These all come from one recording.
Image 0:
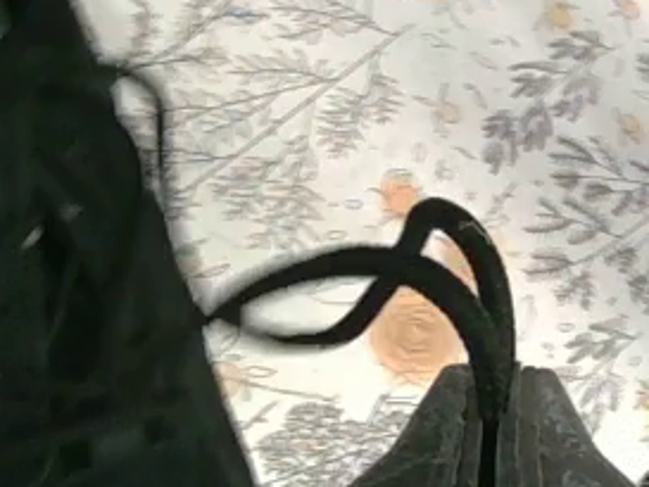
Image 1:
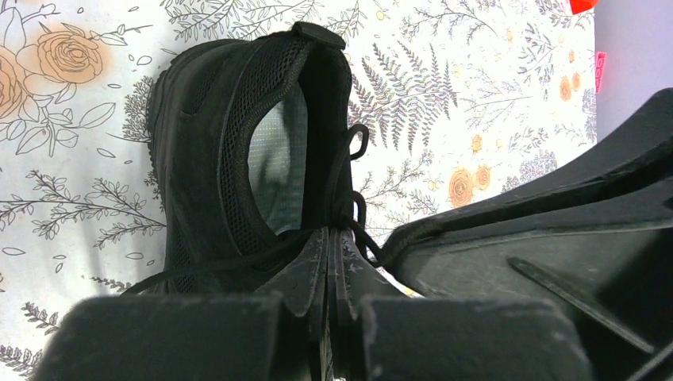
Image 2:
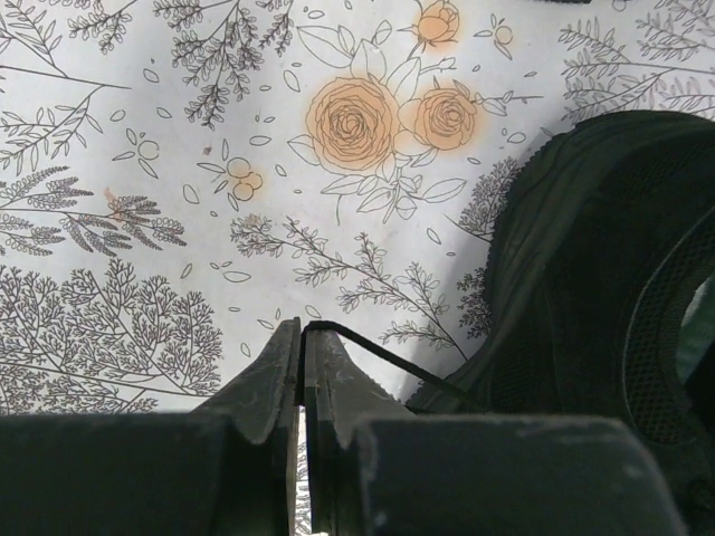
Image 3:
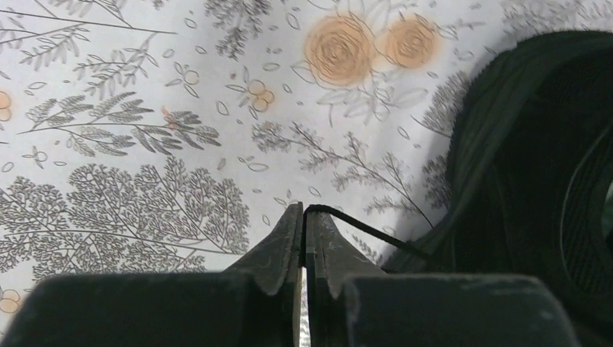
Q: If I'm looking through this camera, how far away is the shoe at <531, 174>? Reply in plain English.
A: It's roughly 5 inches from the lens.
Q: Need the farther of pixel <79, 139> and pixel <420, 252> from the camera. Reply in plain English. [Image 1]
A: Pixel <79, 139> is the farther one.
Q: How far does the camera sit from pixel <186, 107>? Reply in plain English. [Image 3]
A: About 8 inches from the camera.
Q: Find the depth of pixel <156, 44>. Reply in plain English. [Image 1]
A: Around 8 inches.
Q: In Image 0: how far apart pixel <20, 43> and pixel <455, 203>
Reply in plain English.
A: Somewhere around 8 inches.
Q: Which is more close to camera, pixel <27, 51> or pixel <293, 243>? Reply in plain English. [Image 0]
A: Pixel <27, 51> is closer.
